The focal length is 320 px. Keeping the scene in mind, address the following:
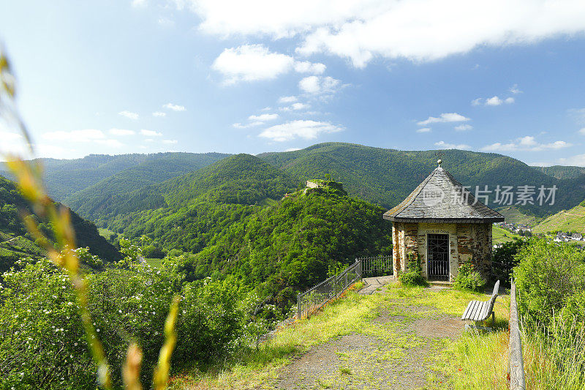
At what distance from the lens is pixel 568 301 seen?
5684 mm

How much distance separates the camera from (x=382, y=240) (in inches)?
1366

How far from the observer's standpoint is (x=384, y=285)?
1343 centimetres

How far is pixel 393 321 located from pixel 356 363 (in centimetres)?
295

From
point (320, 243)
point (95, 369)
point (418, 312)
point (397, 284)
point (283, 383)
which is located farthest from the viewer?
point (320, 243)

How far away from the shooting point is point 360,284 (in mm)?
13703

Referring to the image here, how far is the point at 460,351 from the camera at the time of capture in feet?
22.1

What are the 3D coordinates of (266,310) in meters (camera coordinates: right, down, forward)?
(-0.77, 3.45, 9.62)

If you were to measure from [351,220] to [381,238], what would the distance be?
385 cm

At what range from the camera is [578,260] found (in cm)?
680

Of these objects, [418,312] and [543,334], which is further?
[418,312]

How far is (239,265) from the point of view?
41.3m

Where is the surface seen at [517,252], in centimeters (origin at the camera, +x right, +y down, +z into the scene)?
(859, 218, 1231)

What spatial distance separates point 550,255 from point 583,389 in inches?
143

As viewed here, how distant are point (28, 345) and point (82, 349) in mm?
715

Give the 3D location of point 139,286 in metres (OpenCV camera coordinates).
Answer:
(-2.93, 1.75, 6.16)

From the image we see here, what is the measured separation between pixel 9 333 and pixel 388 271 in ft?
54.6

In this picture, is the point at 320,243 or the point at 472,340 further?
the point at 320,243

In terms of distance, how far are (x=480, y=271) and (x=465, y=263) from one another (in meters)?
0.75

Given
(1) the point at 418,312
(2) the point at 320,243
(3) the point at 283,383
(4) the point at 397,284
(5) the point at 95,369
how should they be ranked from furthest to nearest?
1. (2) the point at 320,243
2. (4) the point at 397,284
3. (1) the point at 418,312
4. (3) the point at 283,383
5. (5) the point at 95,369

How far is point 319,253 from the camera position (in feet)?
104

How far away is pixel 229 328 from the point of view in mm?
7289
